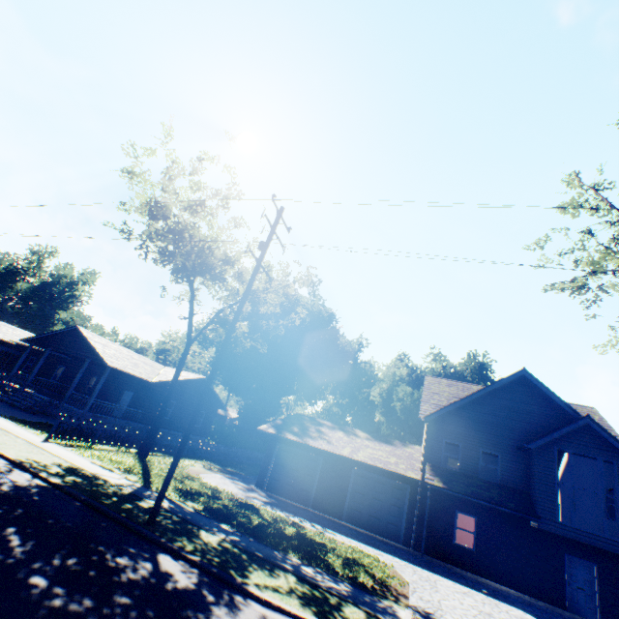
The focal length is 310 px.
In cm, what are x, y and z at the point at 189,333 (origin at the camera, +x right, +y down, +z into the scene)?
(-844, 166, 2169)

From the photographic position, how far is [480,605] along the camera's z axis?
11219mm

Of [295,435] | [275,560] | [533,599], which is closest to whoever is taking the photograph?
[275,560]

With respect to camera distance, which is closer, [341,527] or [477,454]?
[341,527]

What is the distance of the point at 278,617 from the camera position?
21.1 feet

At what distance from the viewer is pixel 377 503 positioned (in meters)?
18.4

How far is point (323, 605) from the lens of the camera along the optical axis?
7301 millimetres

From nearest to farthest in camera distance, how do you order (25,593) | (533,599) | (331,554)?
(25,593)
(331,554)
(533,599)

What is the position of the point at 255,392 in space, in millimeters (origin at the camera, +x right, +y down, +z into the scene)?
(-8731, 13451, 50344)

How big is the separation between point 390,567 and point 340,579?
14.2 feet

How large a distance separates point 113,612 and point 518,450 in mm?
19915

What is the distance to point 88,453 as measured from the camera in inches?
603

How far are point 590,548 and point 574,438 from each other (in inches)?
197

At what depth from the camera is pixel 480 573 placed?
1575 centimetres

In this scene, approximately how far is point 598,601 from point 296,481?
15.5 m

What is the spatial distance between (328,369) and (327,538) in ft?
133

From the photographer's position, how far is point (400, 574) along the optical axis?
11.9 m

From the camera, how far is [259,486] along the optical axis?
20.7m

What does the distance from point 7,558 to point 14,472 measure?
5.77 metres

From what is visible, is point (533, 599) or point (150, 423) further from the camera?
point (150, 423)

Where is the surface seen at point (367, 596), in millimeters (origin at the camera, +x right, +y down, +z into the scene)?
(1608, 8013, 8648)

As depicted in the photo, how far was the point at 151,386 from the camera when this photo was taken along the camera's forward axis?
2711cm

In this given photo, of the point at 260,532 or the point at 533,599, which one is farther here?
the point at 533,599
